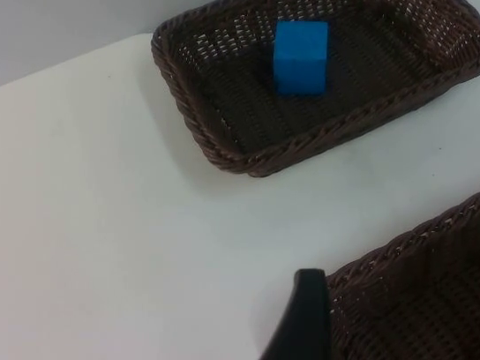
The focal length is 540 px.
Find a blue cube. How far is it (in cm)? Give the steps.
Position in the image: (301, 56)
Edges: (298, 94), (301, 21)
Apparent size = sqrt((301 - 298)^2 + (94 - 21)^2) = 73 px
True size: about 6.9 cm
Distance from the camera = focal length * true size / apparent size = 540 * 6.9 / 73 = 51.0 cm
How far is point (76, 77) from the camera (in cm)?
58.2
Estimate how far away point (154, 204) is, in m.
0.499
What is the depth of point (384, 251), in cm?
40.0
